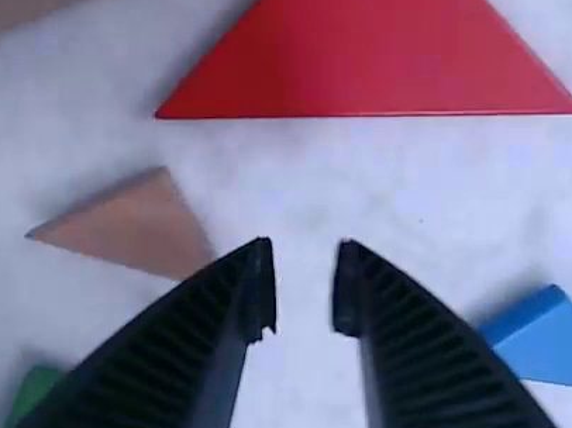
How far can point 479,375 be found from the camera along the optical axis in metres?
0.093

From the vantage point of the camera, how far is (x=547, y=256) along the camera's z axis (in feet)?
0.514

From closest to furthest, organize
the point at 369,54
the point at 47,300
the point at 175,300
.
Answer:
1. the point at 175,300
2. the point at 369,54
3. the point at 47,300

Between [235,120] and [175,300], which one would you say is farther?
[235,120]

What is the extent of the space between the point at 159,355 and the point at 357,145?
7.3cm

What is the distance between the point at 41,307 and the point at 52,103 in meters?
0.050

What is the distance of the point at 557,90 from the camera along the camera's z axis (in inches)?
5.51

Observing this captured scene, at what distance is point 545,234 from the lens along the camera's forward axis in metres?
0.155

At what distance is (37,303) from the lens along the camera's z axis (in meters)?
0.161

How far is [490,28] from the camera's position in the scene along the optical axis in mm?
137

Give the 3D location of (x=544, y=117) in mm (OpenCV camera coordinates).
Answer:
(62, -23, 148)

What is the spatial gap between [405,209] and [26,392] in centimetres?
10.1

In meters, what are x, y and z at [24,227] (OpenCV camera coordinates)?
(-0.062, 0.003, 0.156)

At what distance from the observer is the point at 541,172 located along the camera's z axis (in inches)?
5.97

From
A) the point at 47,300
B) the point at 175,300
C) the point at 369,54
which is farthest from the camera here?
the point at 47,300

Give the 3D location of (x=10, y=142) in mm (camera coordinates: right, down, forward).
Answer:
(-64, -17, 152)

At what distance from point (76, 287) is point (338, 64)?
8.4cm

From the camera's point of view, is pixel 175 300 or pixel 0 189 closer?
pixel 175 300

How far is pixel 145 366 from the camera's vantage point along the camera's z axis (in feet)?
0.320

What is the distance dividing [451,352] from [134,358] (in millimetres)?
49

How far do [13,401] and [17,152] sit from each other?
0.063 meters

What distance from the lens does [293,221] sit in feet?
0.509

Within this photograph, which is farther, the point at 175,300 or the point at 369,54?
the point at 369,54
